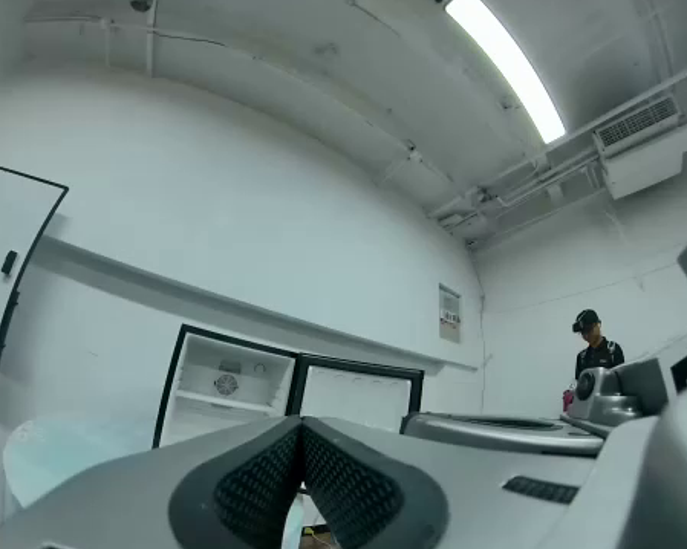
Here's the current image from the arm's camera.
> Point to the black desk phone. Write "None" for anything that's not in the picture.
None
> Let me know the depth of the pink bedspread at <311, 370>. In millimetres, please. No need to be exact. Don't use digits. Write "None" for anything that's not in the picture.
None
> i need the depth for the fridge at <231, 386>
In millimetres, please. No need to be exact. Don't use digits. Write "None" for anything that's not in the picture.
seven hundred seventy-two millimetres
